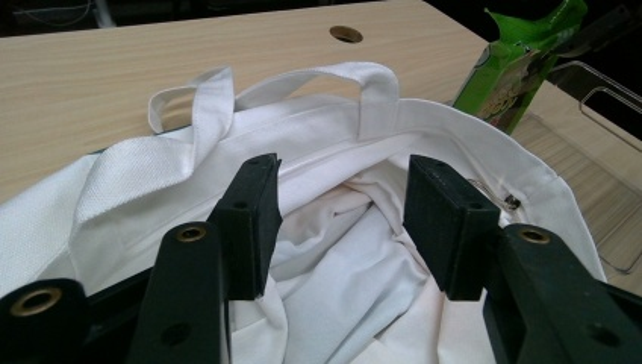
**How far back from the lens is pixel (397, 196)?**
Roughly 24.5 centimeters

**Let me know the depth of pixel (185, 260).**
Roughly 6.6 centimeters

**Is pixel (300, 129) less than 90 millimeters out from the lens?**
No

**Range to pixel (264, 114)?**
Roughly 20.4 centimeters

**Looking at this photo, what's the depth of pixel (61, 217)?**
Roughly 14.1 centimeters

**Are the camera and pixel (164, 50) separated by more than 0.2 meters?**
Yes

